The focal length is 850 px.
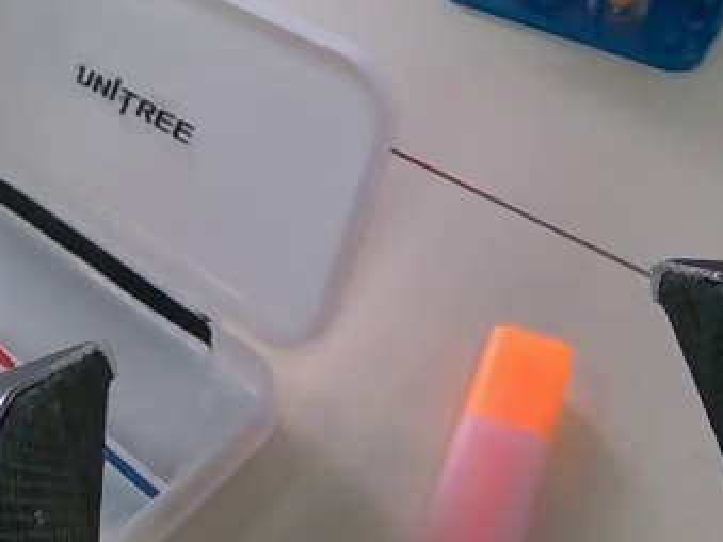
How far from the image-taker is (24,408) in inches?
3.09

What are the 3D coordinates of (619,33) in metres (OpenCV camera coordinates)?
(0.121, -0.112, 0.408)

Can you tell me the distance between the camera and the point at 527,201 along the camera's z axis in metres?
0.337

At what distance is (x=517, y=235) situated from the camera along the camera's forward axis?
0.322 meters

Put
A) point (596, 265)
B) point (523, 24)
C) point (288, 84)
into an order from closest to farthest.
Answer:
1. point (288, 84)
2. point (596, 265)
3. point (523, 24)

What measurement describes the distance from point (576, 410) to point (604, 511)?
0.035 m

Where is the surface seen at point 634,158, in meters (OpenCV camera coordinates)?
(0.116, -0.047, 0.367)

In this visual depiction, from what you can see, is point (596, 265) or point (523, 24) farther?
point (523, 24)

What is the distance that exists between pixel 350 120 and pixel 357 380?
87 mm

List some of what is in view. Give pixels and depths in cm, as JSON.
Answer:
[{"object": "pink highlighter", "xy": [478, 500], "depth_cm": 22.9}]

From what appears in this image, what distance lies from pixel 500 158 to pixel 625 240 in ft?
0.203

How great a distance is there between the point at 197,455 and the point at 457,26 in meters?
0.276

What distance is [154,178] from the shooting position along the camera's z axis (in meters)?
0.246

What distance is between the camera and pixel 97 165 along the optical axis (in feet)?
0.842

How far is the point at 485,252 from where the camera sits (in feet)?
1.025

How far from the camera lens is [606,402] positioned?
0.272 m

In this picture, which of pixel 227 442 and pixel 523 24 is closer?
pixel 227 442

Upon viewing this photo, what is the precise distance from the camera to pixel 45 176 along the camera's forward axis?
26.8 centimetres
